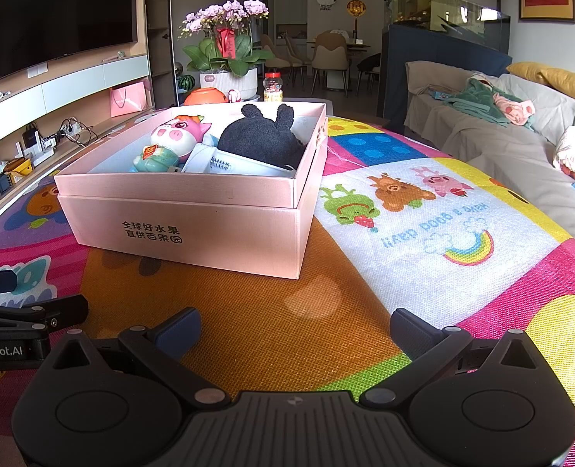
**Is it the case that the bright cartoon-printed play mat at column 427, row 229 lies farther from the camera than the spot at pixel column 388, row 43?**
nope

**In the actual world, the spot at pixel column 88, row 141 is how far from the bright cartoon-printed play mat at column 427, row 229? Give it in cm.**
209.9 cm

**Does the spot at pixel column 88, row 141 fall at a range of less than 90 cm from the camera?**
nope

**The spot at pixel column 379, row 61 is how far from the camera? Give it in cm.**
327.4 cm

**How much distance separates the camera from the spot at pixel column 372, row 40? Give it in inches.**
145.0 in

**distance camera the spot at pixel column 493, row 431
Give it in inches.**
1.4 in

